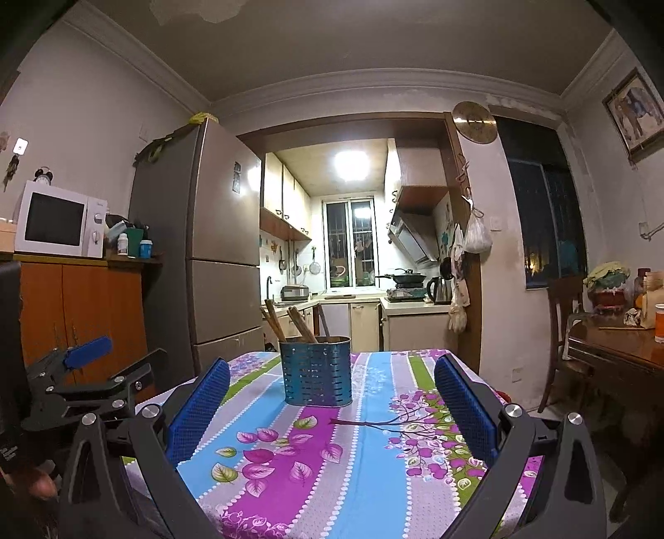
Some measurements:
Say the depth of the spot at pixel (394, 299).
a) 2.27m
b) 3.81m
a
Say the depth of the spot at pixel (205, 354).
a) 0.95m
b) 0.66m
a
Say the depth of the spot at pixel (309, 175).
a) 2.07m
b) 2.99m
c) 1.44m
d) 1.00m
b
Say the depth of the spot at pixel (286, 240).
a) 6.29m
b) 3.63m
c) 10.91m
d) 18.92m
b
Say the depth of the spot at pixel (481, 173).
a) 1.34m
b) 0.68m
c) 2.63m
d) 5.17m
a
